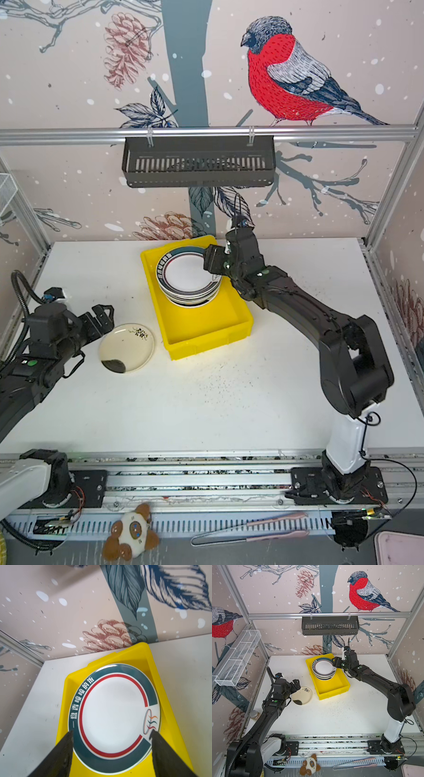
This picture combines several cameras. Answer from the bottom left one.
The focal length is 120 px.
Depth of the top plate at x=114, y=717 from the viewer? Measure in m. around 0.256 m
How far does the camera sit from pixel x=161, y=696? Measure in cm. around 20.0 cm
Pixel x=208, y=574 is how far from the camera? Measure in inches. around 8.8 in
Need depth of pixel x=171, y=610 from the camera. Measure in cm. around 29.8 cm
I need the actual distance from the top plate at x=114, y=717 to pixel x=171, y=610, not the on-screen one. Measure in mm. around 290 mm
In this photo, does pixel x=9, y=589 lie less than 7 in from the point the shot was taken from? no
